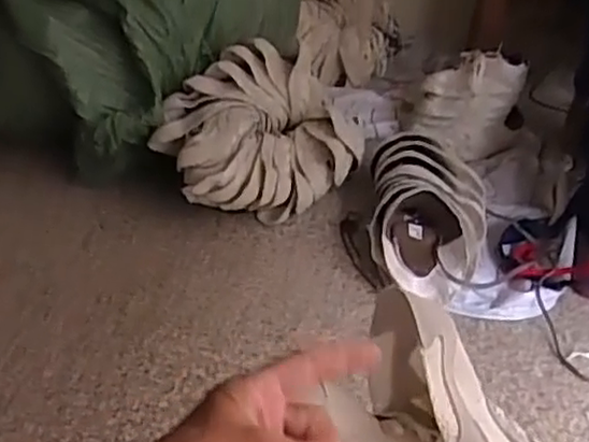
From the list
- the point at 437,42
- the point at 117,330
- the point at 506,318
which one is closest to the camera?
the point at 117,330

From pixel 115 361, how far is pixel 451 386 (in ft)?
2.348

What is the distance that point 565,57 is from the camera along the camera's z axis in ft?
5.249

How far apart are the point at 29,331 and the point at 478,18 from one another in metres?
1.288

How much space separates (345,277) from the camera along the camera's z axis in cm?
125.8

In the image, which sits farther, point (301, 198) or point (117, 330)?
point (301, 198)

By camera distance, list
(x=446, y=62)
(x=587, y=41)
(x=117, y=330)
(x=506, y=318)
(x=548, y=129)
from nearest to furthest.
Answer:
(x=117, y=330), (x=506, y=318), (x=587, y=41), (x=548, y=129), (x=446, y=62)

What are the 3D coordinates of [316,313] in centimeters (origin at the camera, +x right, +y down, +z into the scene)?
(3.5, 14.9, 118.5)

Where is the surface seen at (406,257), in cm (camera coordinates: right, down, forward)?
(19.3, 6.3, 127.0)

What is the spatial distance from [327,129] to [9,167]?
2.066ft

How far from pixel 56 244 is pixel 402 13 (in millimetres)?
1222

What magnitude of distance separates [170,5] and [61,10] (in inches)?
7.61

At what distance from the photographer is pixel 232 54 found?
4.530ft

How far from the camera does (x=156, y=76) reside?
1.314 meters

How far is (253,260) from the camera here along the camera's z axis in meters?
1.267

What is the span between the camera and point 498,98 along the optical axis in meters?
1.545

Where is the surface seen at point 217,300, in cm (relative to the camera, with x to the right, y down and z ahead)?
(-12.5, 12.9, 118.1)

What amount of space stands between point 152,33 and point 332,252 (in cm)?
50.9

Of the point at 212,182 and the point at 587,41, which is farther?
the point at 587,41

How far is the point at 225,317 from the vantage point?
3.769 ft

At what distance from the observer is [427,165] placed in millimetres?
1378

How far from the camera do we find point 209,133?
4.225ft

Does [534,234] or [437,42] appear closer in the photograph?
[534,234]
